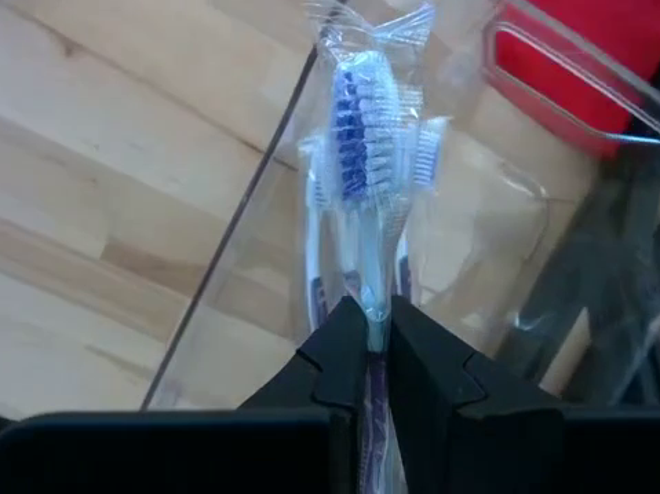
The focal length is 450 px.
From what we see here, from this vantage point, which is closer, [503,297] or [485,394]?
[485,394]

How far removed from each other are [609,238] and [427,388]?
0.694ft

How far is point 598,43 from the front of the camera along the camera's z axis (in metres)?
0.228

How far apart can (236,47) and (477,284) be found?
0.578 ft

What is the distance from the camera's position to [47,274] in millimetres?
221

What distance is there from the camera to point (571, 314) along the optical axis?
0.244m

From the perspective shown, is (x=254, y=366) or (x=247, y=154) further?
(x=254, y=366)

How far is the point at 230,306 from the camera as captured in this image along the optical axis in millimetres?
235

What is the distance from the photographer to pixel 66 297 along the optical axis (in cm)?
22.4

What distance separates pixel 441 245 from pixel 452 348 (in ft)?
0.567

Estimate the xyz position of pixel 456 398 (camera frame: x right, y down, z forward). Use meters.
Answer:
(0.017, 0.021, 0.061)

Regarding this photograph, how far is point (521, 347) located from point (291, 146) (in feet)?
0.567

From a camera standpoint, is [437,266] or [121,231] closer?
[121,231]

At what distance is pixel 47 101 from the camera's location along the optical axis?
206mm

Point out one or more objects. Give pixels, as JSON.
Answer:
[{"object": "wrapped blue-bristled toothbrush", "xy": [353, 136]}]

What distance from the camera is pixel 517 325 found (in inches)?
10.17

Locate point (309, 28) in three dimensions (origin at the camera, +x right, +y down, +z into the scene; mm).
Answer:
(-10, -105, 213)

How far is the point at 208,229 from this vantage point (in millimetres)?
226
